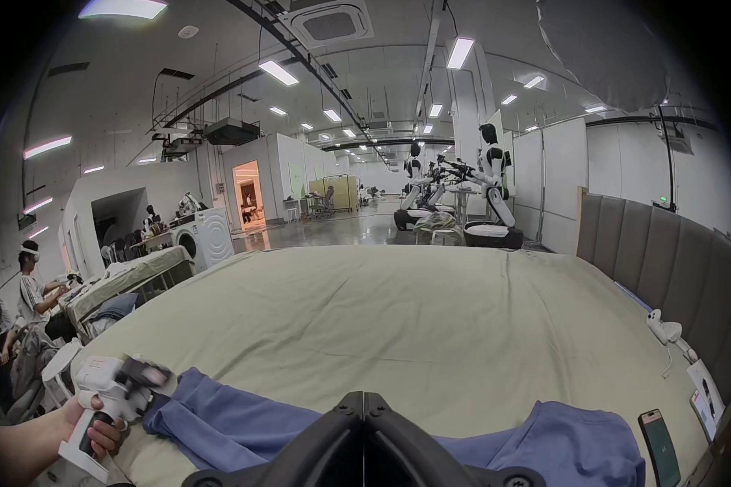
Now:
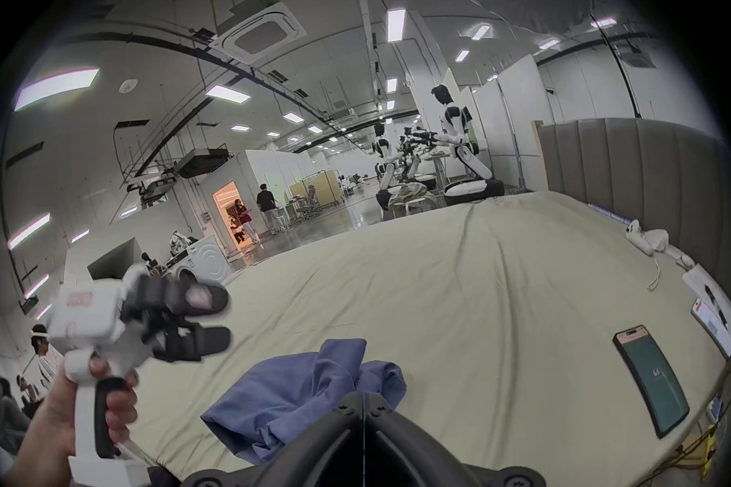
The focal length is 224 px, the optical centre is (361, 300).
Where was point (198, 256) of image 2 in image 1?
[203, 225]
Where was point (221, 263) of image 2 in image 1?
[224, 238]
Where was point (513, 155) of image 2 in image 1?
[537, 209]
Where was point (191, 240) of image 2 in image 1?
[201, 207]
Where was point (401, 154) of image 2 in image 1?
[430, 179]
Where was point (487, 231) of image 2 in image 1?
[529, 286]
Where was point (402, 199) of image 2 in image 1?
[430, 226]
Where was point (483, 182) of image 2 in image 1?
[505, 229]
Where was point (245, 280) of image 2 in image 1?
[256, 267]
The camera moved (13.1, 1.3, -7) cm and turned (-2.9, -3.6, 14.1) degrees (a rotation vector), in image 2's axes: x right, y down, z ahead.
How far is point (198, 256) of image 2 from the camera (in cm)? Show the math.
Match in image 1: (203, 225)
Lens distortion: too large to triangulate
Estimated depth ~ 230.0 cm
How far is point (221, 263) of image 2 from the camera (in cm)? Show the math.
Match in image 1: (224, 238)
Lens distortion: too large to triangulate
Estimated depth ~ 269.9 cm
